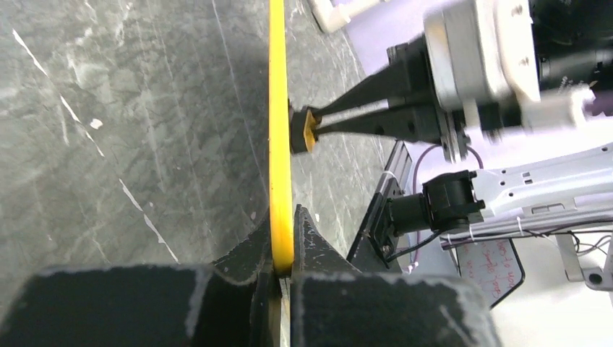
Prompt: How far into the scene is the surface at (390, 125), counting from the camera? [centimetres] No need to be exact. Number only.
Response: 21

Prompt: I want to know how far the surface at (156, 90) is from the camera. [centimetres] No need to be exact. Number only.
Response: 24

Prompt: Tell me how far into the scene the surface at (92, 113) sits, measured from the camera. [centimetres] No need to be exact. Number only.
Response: 19

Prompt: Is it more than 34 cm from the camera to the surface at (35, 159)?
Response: no

